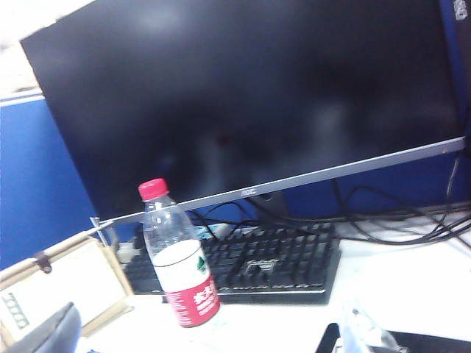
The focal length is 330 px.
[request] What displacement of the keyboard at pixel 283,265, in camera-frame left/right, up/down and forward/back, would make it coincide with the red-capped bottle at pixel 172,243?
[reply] left 145 millimeters, up 46 millimeters, back 73 millimeters
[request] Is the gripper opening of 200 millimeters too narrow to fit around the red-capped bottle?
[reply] no
